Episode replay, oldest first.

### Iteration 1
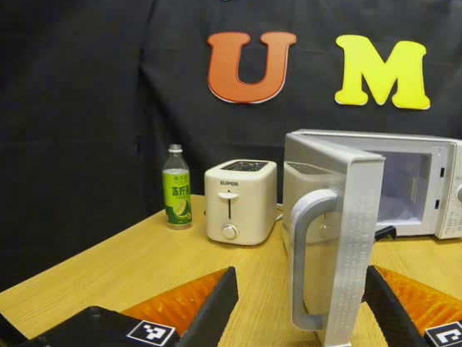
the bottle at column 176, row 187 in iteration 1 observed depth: 57.4 cm
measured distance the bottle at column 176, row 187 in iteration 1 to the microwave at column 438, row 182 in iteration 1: 53.5 cm

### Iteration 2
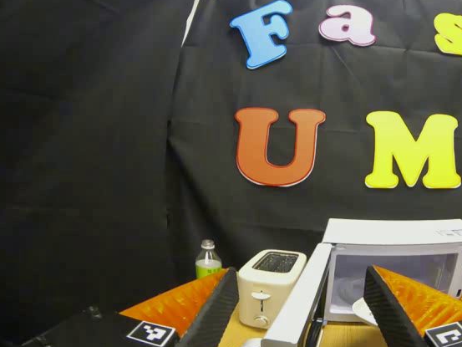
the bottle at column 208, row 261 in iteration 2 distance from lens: 57.3 cm
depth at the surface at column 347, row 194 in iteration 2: 77.2 cm
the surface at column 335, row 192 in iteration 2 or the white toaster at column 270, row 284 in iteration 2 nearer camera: the white toaster at column 270, row 284 in iteration 2
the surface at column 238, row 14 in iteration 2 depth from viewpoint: 96.0 cm
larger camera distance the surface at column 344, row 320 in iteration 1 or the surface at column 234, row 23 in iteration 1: the surface at column 234, row 23 in iteration 1
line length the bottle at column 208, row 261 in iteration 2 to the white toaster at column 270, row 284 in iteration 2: 16.6 cm
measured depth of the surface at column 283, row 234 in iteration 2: 84.5 cm
